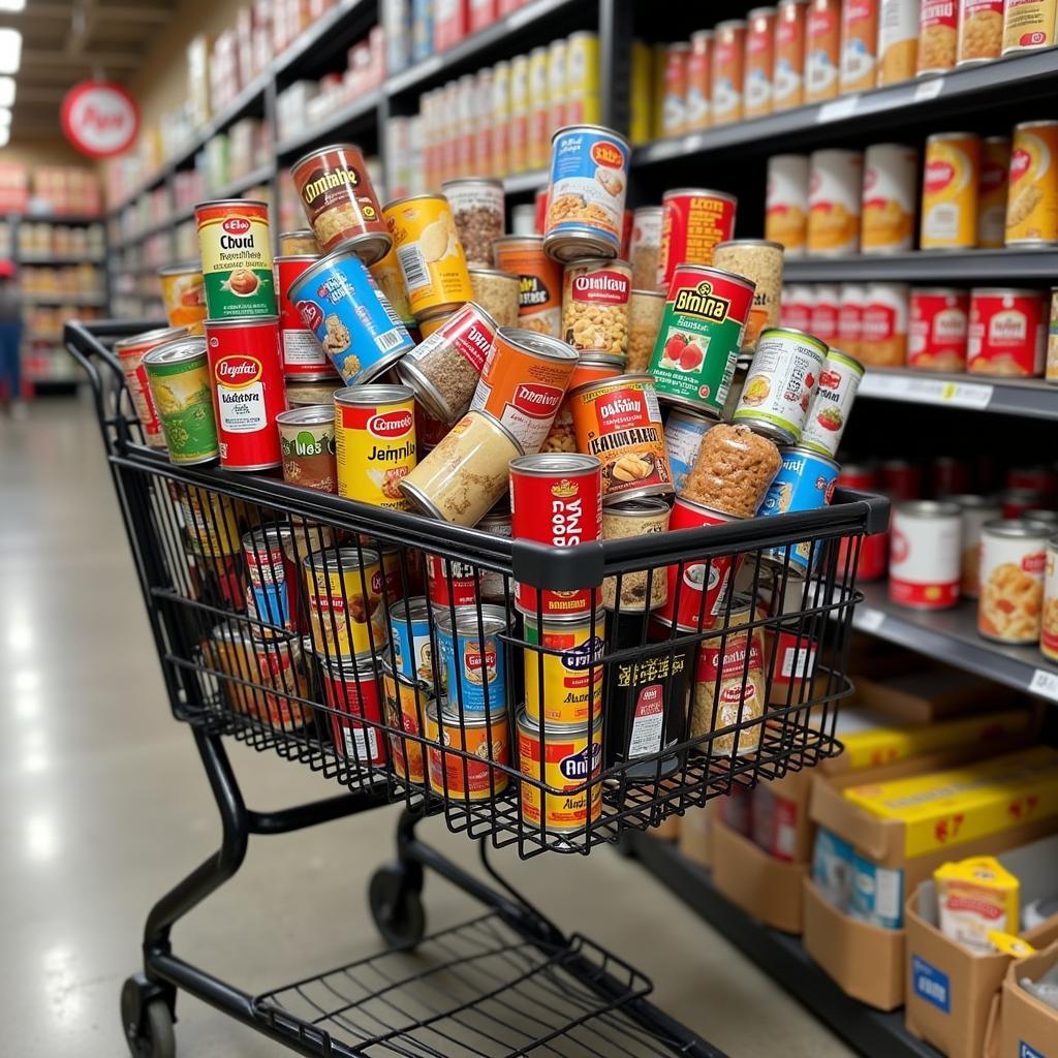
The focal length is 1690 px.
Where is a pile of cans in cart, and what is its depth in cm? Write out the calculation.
Location: (508, 459)
Edges: (201, 248), (809, 665)
Apparent size = √((809 − 201)² + (665 − 248)²) = 737 px
Actual size ≈ 62.2 cm
Distance = focal length × actual size ÷ apparent size = 1690 × 62.2 ÷ 737 = 142.6 cm
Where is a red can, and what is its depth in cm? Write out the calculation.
Location: (556, 522)
Edges: (556, 452), (558, 615)
Apparent size = √((558 − 556)² + (615 − 452)²) = 163 px
Actual size ≈ 12.1 cm
Distance = focal length × actual size ÷ apparent size = 1690 × 12.1 ÷ 163 = 125.5 cm
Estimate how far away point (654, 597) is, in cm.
133.9
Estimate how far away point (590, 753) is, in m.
1.29
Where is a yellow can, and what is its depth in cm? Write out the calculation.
Location: (375, 443)
Edges: (373, 386), (375, 505)
Apparent size = √((375 − 373)² + (505 − 386)²) = 119 px
Actual size ≈ 9.7 cm
Distance = focal length × actual size ÷ apparent size = 1690 × 9.7 ÷ 119 = 137.8 cm
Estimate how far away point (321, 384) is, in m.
1.52
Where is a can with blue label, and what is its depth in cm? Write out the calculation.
Location: (350, 316)
Edges: (315, 263), (384, 370)
Apparent size = √((384 − 315)² + (370 − 263)²) = 127 px
Actual size ≈ 10.8 cm
Distance = focal length × actual size ÷ apparent size = 1690 × 10.8 ÷ 127 = 143.7 cm
